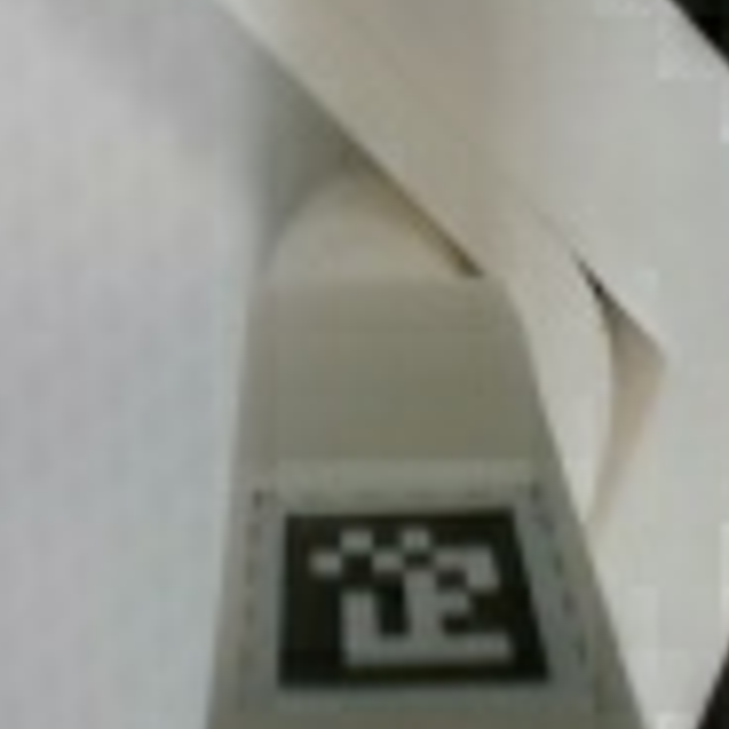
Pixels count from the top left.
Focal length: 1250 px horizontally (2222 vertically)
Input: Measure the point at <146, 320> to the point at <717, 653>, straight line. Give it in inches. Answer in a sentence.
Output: It comes to 3.3 inches.
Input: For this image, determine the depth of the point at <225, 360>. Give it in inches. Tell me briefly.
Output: 7.2 inches.
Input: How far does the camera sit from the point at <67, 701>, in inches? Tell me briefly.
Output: Close to 7.5 inches.
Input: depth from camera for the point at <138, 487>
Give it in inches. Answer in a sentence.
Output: It's about 7.3 inches away.
